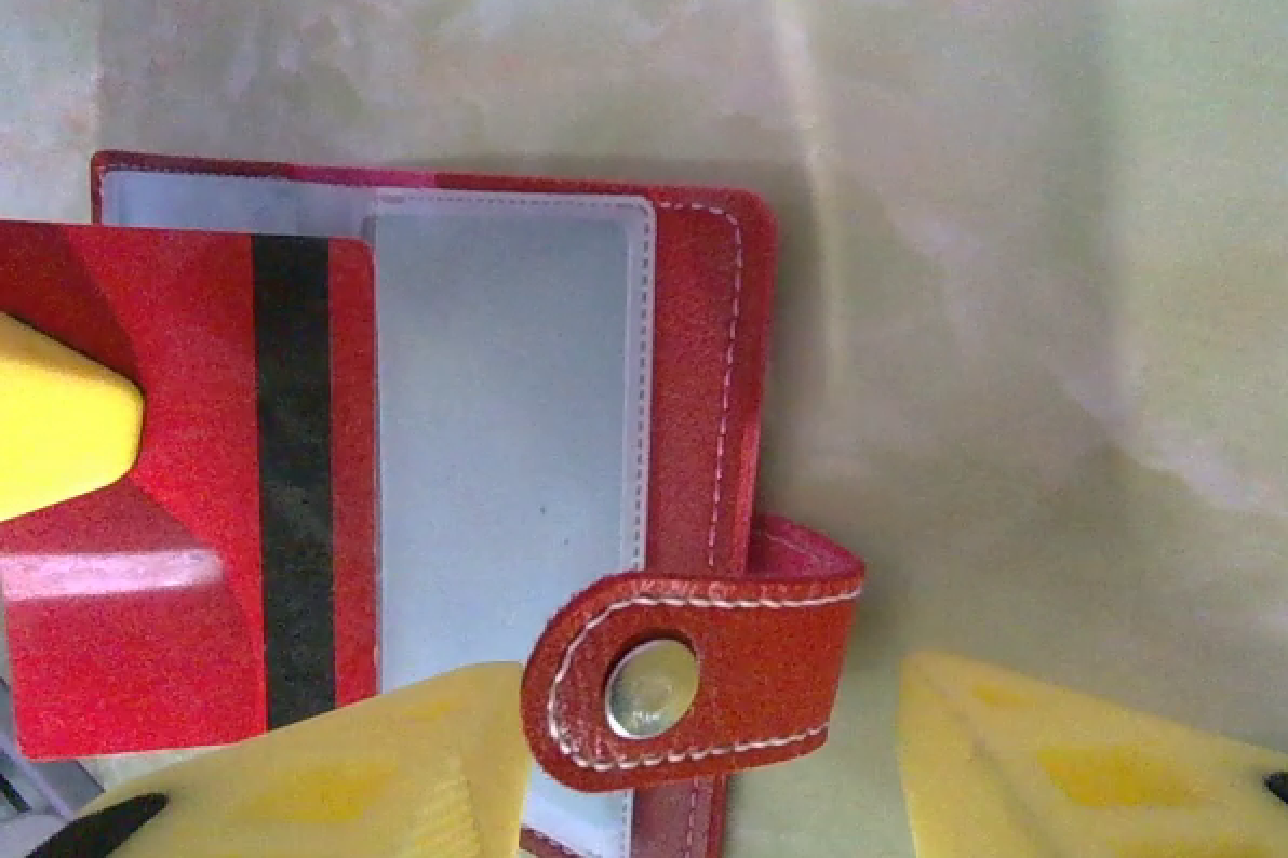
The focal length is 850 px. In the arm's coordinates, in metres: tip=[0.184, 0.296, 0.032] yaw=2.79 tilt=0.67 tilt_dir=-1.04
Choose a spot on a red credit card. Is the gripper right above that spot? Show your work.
Red credit card: pixel (184, 560)
Going straight down, the gripper lands at: (713, 696)
Offset right in the image ≈ -0.088 m
Offset up in the image ≈ 0.007 m
Image right, in the arm's axes = (cos(yaw), sin(yaw)) = (cos(2.79), sin(2.79)) = (-0.939, 0.344)
Image up, in the arm's axes = (-sin(yaw), cos(yaw)) = (-0.344, -0.939)
Move = offset right × image right + offset up × image up = -0.088 × (-0.939, 0.344) + 0.007 × (-0.344, -0.939) = (0.080, -0.037) m
New position = tip + move = (0.184, 0.296) + (0.080, -0.037) = (0.264, 0.259) m
Length of the move = √(0.080² + (-0.037)²) = 0.088 m
Lined up (within 0.02 m)? 0.088 ≥ 0.02, so no
